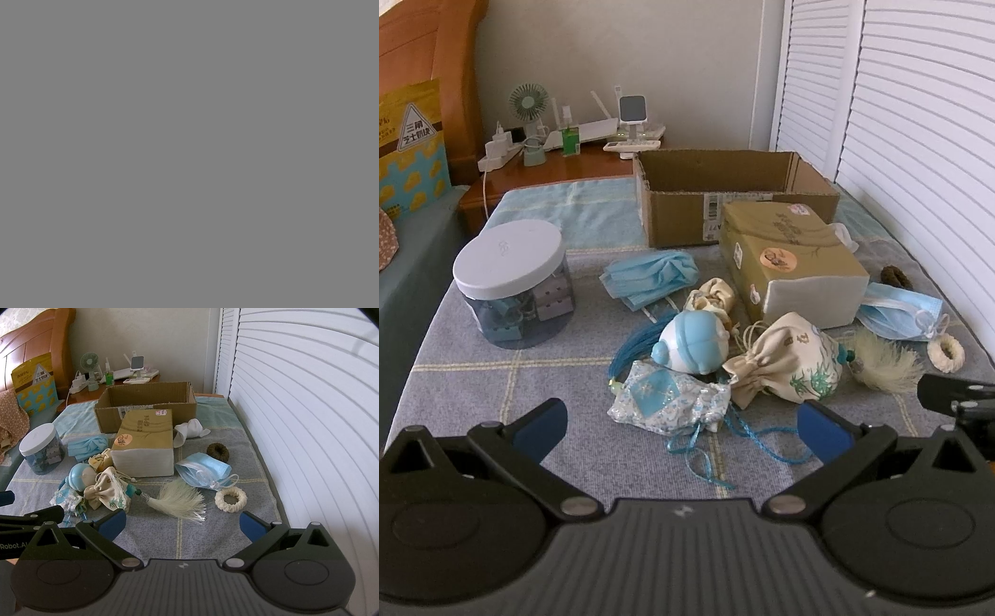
Question: From the camera, how far is the cream scrunchie seen at column 231, row 499 in m?
Answer: 0.256 meters

Question: What's the distance from my viewpoint to the spot at column 257, row 599 in m?
Answer: 0.036 meters

Question: Need to know if the brown scrunchie seen at column 217, row 451 is further from the camera than the cream tassel seen at column 180, row 500.
Answer: Yes

Question: At what distance from the camera does the spot at column 161, row 323 appear in m?
Answer: 0.732 meters

Question: Say the depth of the spot at column 232, row 540. [m]
Answer: 0.211 meters

